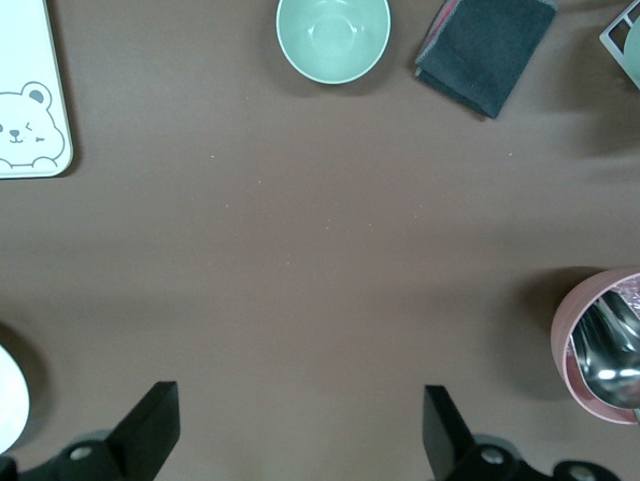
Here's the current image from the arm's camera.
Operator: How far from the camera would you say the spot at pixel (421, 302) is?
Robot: 0.561 metres.
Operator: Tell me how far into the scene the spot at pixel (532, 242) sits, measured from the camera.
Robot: 0.538 metres.
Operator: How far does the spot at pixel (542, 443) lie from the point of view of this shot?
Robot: 0.608 metres.
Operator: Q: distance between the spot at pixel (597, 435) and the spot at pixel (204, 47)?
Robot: 0.764 metres.
